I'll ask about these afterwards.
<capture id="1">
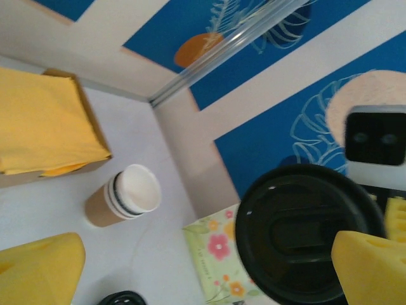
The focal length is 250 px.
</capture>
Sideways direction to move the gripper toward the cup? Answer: left
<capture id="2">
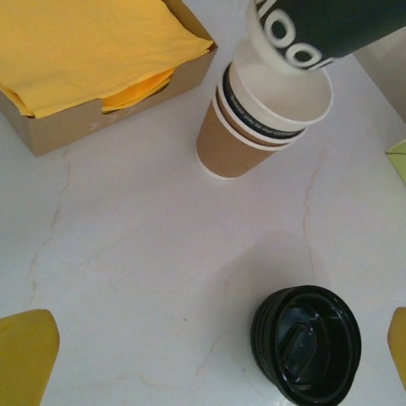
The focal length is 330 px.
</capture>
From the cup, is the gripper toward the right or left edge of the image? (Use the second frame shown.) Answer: left
